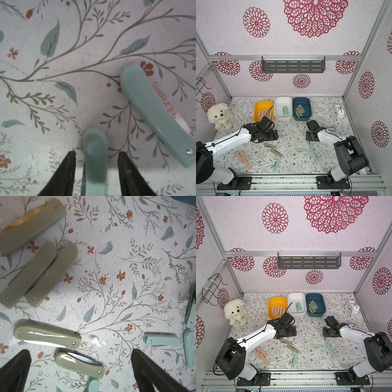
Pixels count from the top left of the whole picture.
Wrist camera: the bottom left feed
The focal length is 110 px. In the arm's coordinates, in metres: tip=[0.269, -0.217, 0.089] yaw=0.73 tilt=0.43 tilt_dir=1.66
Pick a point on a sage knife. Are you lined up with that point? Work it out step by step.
Sage knife: pixel (79, 364)
Going straight down, the gripper lands at: (69, 319)
Offset right in the picture ≈ 0.015 m
Offset up in the picture ≈ -0.072 m
Picture right, in the arm's axes = (cos(yaw), sin(yaw)) = (cos(0.73), sin(0.73)) = (0.745, 0.667)
Picture up, in the arm's axes = (-sin(yaw), cos(yaw)) = (-0.667, 0.745)
Move = offset right * picture right + offset up * picture up = 0.015 * (0.745, 0.667) + (-0.072) * (-0.667, 0.745) = (0.059, -0.044) m
Target = tip + move = (0.269, -0.217) + (0.059, -0.044) = (0.328, -0.261) m
Length of the move = sqrt(0.059^2 + (-0.044)^2) = 0.074 m
Lined up (within 0.02 m)? 0.074 >= 0.02, so no
